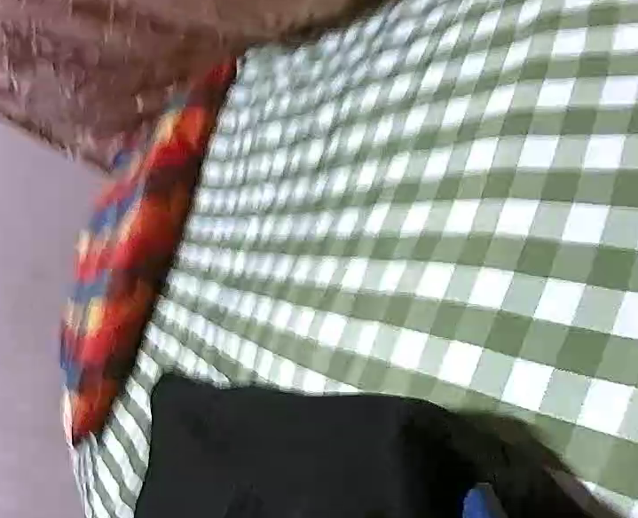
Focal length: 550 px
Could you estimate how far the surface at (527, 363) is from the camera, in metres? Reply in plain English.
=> Its depth is about 0.141 metres.
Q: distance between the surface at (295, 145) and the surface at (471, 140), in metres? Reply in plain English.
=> Somewhere around 0.166 metres.
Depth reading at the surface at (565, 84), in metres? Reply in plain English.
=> About 0.173 metres.
